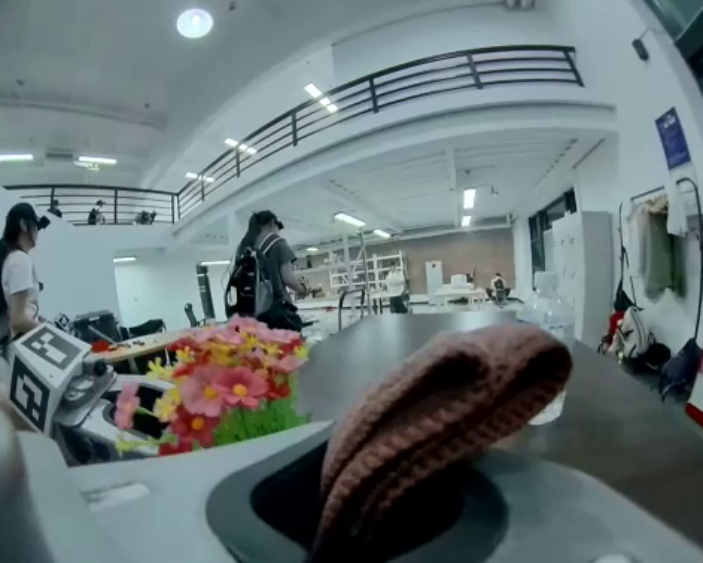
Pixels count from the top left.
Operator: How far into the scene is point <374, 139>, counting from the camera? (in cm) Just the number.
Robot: 249
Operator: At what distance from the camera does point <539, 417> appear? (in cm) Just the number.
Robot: 21
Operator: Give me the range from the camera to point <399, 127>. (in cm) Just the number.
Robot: 235
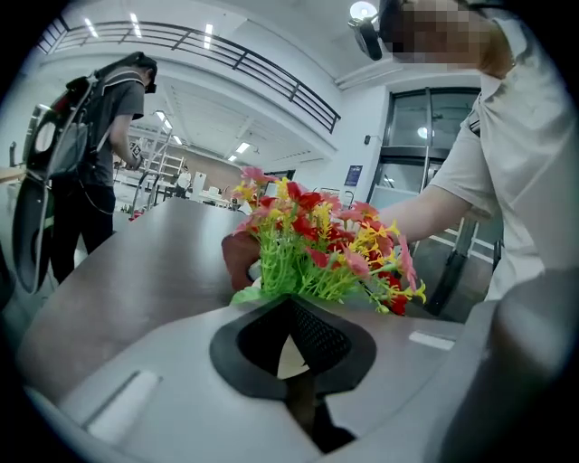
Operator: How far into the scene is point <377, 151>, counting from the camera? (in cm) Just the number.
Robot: 229
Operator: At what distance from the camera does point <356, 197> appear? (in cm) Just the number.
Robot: 240
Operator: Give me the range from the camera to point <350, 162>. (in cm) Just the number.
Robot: 262
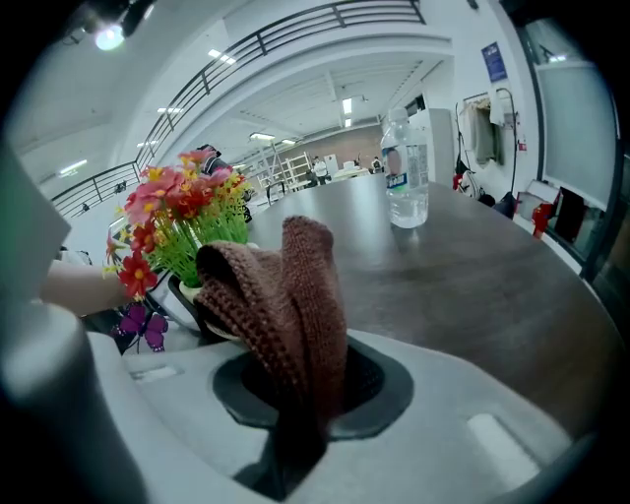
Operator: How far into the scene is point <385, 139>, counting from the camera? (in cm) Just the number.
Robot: 19
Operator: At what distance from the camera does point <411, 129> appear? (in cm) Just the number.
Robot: 17
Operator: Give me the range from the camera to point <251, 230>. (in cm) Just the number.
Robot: 54
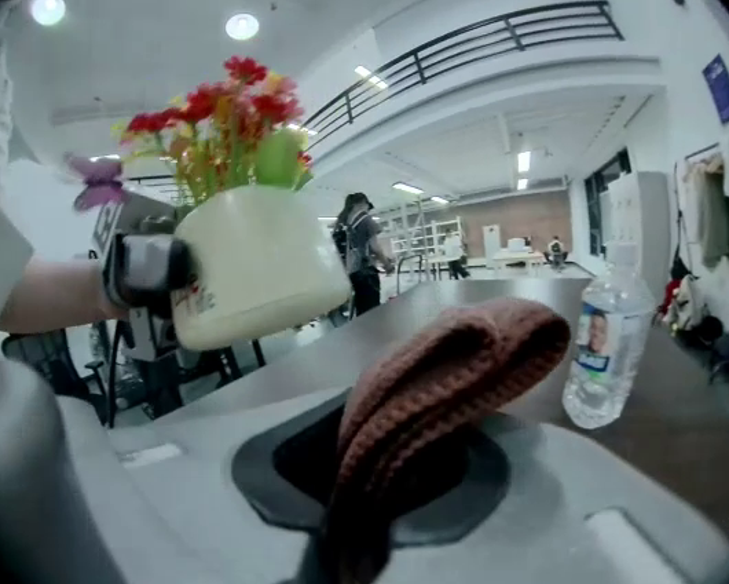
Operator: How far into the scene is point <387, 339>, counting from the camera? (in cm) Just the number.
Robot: 51
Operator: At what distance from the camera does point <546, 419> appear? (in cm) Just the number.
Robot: 18
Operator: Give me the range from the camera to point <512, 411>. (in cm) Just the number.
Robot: 22
